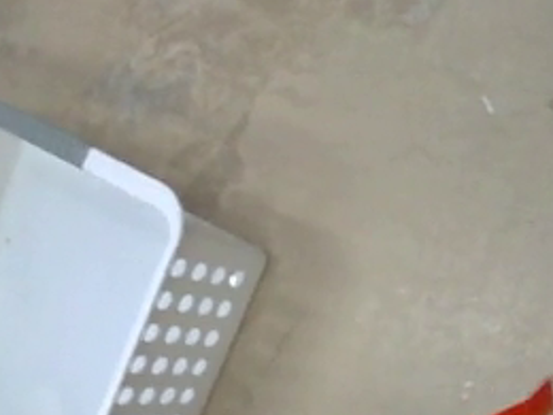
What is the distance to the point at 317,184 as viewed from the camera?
1.444 feet

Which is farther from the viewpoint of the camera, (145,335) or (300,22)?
(300,22)

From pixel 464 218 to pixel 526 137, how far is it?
4.0 cm

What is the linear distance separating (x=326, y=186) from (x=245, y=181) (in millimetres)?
45

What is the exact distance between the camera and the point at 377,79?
1.428 ft

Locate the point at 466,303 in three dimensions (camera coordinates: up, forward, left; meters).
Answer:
(-0.041, 0.392, -0.078)

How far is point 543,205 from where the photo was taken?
1.264 ft

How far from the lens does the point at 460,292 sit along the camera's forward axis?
1.295 ft

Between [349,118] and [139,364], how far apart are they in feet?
0.494

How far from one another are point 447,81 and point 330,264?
0.094 metres

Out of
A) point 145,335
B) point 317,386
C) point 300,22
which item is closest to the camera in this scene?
point 145,335

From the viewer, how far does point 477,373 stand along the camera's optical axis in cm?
38.4

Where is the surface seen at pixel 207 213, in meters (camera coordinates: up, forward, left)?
(-0.004, 0.470, 0.036)

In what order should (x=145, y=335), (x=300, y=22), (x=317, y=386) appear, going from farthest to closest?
(x=300, y=22)
(x=317, y=386)
(x=145, y=335)

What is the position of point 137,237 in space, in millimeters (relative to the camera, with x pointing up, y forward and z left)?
(-16, 488, 74)

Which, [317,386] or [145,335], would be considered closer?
[145,335]

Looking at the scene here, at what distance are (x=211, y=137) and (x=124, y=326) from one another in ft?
0.356

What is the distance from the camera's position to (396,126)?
0.425 m

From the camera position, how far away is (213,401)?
0.446 metres

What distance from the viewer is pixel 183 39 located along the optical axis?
0.500 m

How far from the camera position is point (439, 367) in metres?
0.393

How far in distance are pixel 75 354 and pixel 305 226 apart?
0.153 meters
